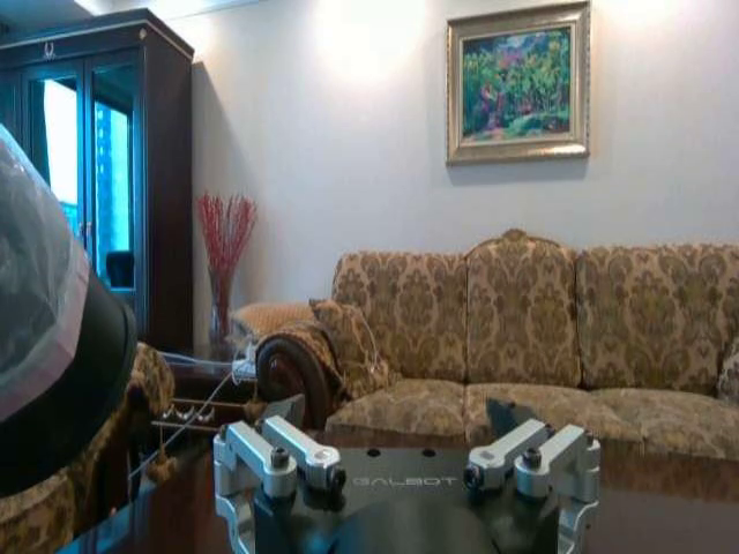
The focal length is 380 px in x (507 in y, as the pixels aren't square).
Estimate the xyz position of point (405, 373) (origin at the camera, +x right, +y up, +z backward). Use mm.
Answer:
(160, -343, -1888)

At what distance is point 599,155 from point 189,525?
7.448ft

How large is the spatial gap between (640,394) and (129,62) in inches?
118.45

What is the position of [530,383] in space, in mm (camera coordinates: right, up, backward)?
(732, -356, -1746)

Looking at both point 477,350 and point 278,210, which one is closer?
point 477,350

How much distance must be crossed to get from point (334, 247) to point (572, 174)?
4.681 feet

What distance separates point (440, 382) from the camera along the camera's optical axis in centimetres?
176.5

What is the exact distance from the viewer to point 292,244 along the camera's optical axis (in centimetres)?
247.0

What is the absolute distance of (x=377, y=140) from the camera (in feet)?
7.697

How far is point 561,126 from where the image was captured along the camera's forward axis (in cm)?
209.4

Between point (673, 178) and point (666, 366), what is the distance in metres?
0.824

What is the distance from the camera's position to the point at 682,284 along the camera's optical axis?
5.458 ft

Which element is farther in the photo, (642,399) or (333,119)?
(333,119)

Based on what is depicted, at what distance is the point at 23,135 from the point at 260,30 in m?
1.602

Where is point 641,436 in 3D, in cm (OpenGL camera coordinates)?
(84.2, -36.6, -116.9)

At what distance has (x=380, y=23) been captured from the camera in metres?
2.331

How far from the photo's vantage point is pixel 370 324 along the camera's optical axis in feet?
6.523

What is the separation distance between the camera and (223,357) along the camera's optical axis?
194.7cm

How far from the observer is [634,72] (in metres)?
2.007

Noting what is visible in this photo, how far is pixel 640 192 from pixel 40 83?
12.181 ft

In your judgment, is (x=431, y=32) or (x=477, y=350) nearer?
(x=477, y=350)

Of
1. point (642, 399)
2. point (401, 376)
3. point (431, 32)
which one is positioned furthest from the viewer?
point (431, 32)

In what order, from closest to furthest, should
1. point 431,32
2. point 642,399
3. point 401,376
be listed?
point 642,399 → point 401,376 → point 431,32
